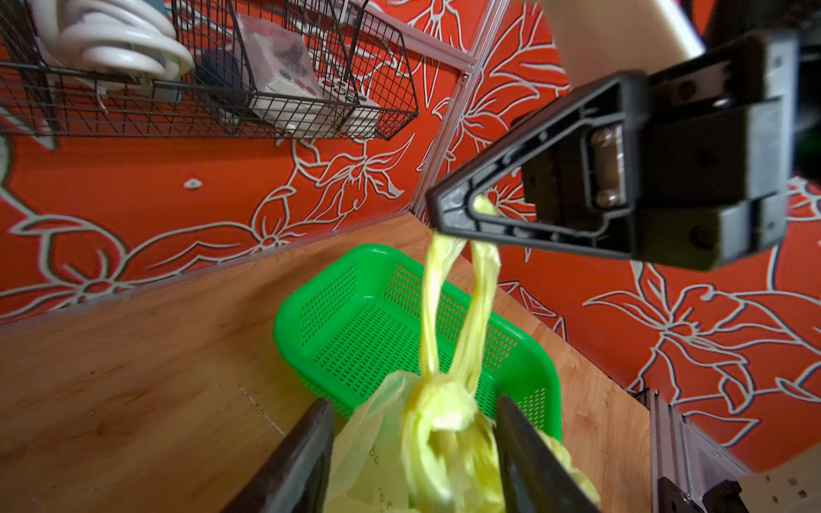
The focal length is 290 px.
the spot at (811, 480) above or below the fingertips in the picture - below
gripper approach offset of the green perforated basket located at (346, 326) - 12.1 inches
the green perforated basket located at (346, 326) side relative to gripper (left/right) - left
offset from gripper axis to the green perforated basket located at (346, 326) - left: 4.5 inches / down: 9.2 inches
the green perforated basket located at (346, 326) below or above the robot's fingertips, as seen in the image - above
